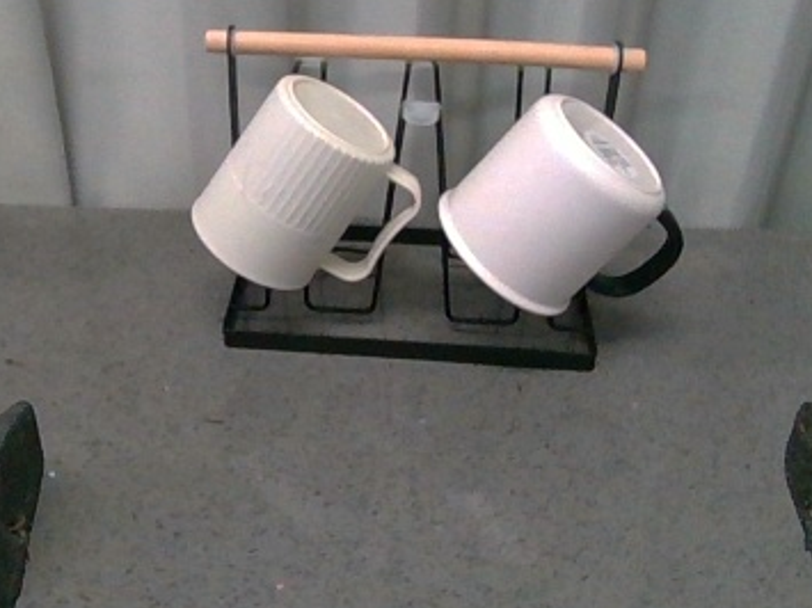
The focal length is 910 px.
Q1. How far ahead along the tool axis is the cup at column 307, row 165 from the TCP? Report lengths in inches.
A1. ~14 inches

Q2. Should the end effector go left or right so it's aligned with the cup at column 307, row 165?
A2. left

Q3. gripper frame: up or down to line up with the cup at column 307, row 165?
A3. down

